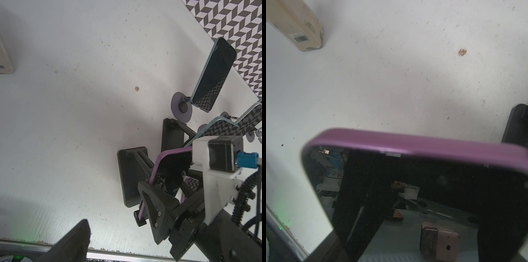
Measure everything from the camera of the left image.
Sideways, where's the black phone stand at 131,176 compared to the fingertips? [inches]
1.7 inches to the left.
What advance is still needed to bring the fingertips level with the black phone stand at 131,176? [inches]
7.6 inches.
